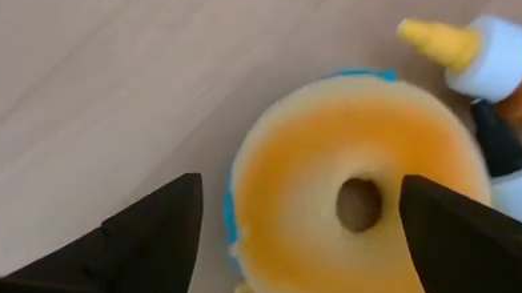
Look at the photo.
Starting above the white cap at pixel 492,76, does the gripper need to move right in the image to reach the doughnut?
no

Relative to the white cap at pixel 492,76, which way, left or right in the camera view, is the gripper's sideways misalignment?
left

